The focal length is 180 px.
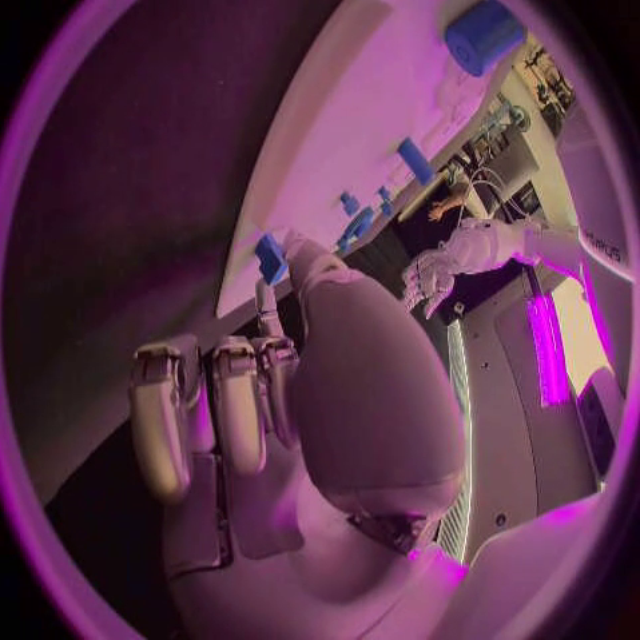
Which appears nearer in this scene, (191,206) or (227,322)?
(191,206)

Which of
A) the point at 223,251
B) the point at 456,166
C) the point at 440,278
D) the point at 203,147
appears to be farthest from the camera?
the point at 456,166

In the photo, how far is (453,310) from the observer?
2399mm

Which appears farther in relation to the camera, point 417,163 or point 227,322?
point 227,322

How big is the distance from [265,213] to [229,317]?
0.152 meters

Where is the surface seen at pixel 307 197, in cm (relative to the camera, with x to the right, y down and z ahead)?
(-0.8, -6.4, 10.8)

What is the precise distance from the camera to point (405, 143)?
117 mm

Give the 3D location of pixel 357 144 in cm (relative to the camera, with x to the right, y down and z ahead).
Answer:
(2.3, -8.3, 8.7)

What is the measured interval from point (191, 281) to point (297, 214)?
0.267 feet

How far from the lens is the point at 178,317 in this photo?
4.57 inches

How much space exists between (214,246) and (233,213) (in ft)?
0.071

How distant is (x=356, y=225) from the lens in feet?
0.893

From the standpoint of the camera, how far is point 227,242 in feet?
0.338

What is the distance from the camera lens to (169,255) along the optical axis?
71mm

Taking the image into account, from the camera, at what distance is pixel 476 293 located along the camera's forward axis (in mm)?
2095

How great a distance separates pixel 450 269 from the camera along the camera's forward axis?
349 millimetres

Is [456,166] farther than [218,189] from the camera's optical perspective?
Yes

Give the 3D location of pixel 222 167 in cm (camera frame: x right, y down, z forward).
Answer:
(-4.1, -5.2, 6.0)

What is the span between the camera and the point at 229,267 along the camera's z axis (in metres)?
0.118

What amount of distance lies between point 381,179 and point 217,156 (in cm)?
20.0

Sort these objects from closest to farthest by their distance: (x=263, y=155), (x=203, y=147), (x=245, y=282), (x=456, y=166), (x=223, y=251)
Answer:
1. (x=203, y=147)
2. (x=263, y=155)
3. (x=223, y=251)
4. (x=245, y=282)
5. (x=456, y=166)

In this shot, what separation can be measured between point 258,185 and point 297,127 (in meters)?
0.030

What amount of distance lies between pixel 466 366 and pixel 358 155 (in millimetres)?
2442
